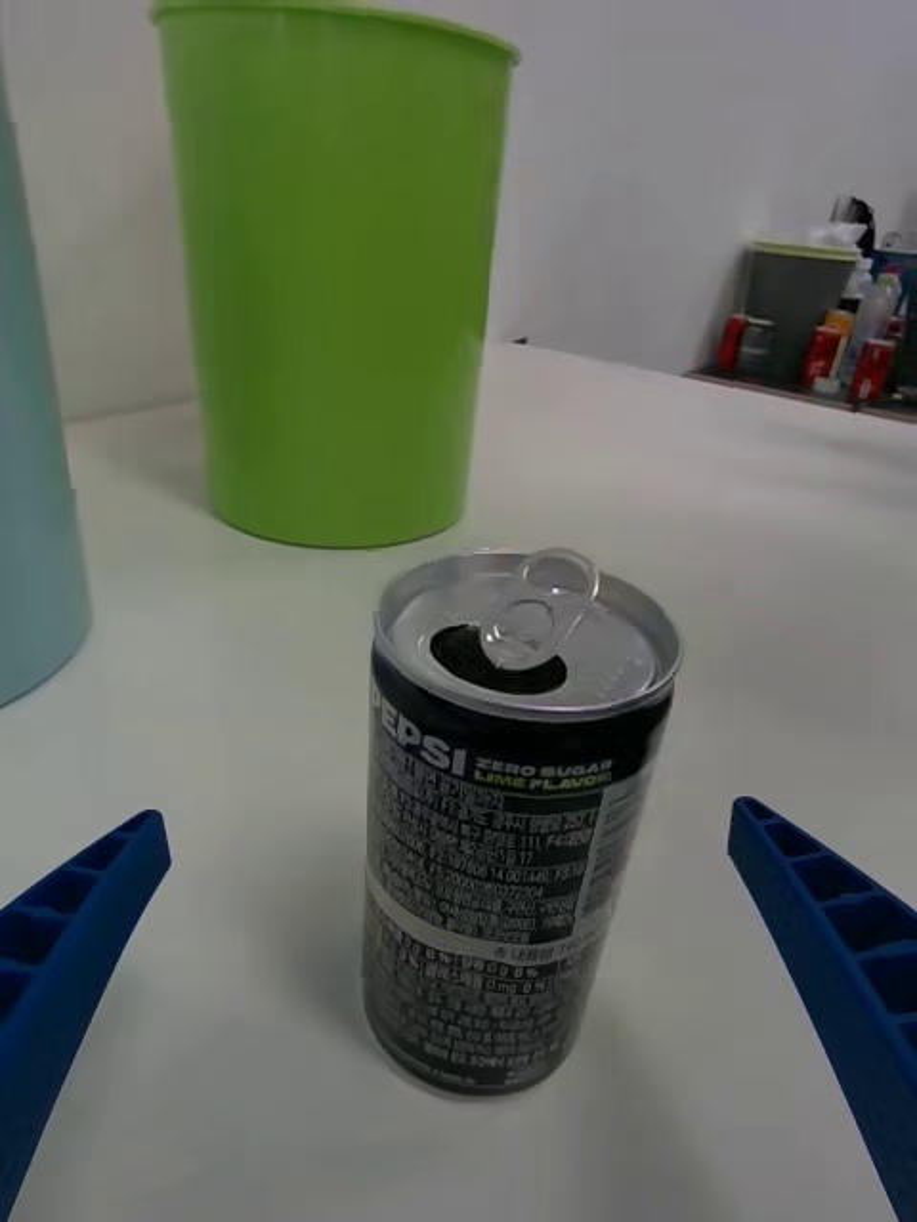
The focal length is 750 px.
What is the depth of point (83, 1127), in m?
0.146
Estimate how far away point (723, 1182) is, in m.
0.145
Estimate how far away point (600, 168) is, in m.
0.942
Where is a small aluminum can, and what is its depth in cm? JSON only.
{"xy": [507, 842], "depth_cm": 11.9}
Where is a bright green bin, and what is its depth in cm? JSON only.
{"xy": [333, 268], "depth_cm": 32.2}
